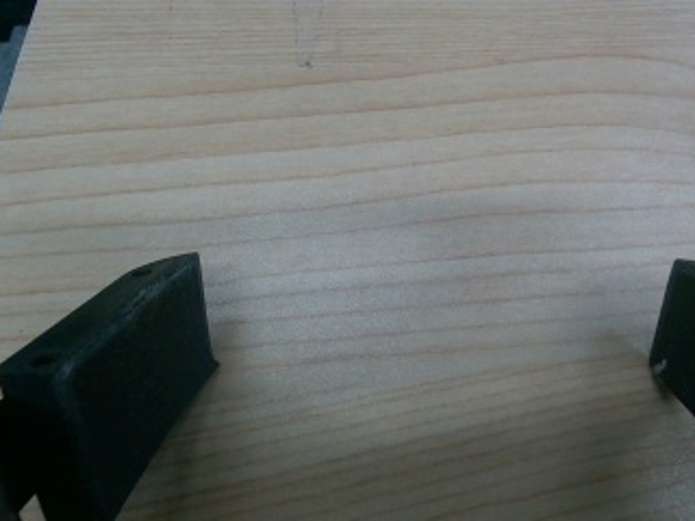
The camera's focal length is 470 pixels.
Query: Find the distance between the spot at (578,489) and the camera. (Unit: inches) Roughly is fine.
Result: About 3in.
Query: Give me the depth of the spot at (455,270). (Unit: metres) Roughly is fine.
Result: About 0.10m.
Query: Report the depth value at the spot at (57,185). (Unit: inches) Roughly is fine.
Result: About 5in.
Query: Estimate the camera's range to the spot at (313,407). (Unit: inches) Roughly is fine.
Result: About 4in.
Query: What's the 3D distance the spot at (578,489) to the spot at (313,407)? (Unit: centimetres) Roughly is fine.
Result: About 5cm.
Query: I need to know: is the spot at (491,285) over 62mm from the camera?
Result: Yep.
